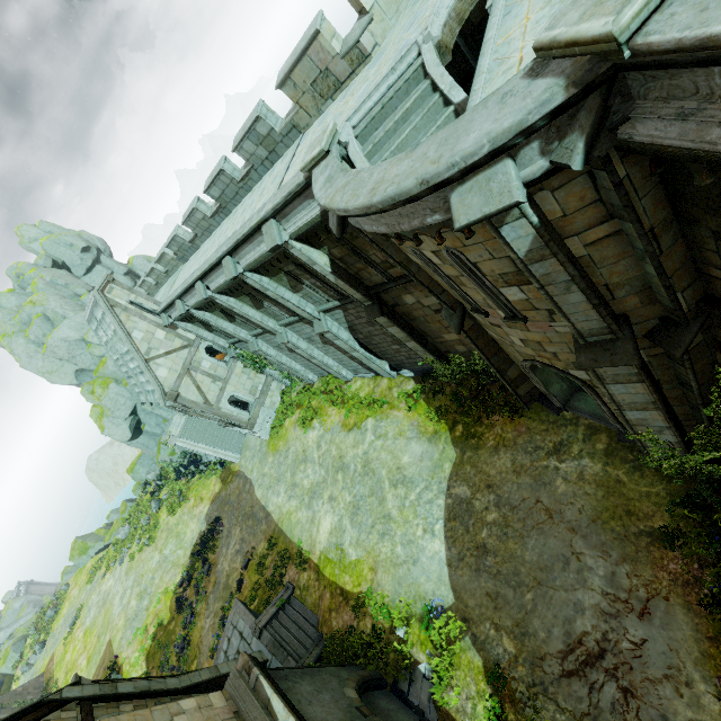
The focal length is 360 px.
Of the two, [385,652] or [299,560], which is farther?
[299,560]

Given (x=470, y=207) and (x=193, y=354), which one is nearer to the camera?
(x=470, y=207)

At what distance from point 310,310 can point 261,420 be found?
12983 millimetres

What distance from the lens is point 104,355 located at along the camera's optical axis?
3341 centimetres

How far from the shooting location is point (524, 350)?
30.4ft

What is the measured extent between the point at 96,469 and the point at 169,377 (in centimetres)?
7572

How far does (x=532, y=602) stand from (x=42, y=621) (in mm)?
61686

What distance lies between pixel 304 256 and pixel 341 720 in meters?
13.2

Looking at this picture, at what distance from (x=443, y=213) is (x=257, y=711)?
12.2 metres

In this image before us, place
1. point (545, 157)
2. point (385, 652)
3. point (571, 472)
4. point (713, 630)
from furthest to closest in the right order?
point (385, 652) → point (571, 472) → point (713, 630) → point (545, 157)

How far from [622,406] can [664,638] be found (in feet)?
18.3

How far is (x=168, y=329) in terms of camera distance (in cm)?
2300

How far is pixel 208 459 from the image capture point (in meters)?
31.8

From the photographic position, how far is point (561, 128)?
147 inches

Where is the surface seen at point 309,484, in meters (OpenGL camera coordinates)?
(-2.94, -7.13, -20.66)

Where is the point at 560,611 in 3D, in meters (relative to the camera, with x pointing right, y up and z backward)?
(5.53, -6.94, -9.98)

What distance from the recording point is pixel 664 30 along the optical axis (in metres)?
2.63

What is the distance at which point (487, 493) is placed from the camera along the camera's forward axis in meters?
12.9

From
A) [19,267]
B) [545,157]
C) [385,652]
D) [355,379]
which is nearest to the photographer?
[545,157]

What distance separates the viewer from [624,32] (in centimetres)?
273

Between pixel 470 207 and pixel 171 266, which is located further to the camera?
pixel 171 266

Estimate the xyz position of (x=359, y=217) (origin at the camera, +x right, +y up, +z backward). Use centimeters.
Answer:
(-1, 257, -650)

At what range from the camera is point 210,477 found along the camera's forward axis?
31.5 m
